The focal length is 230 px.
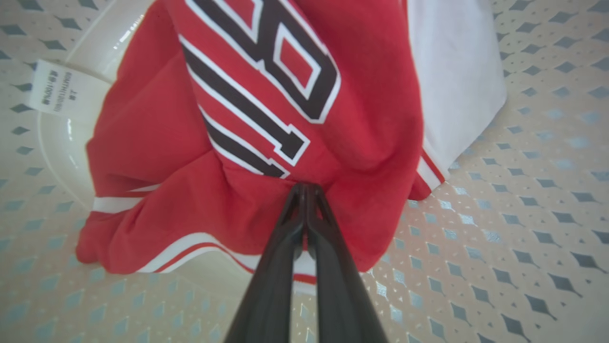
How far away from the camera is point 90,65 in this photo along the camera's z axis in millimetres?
130

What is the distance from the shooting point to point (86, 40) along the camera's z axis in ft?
0.405

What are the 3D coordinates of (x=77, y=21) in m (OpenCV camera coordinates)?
(-0.129, -0.090, 0.116)

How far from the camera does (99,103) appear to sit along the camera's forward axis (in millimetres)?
140

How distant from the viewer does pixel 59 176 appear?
0.436ft

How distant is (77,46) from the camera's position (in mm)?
123

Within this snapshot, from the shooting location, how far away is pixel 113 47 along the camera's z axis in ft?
0.431

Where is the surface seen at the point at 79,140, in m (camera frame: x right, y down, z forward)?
(-0.150, -0.028, 0.141)

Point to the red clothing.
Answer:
(237, 95)

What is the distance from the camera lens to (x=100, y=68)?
13.4 cm

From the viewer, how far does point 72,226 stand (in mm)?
126
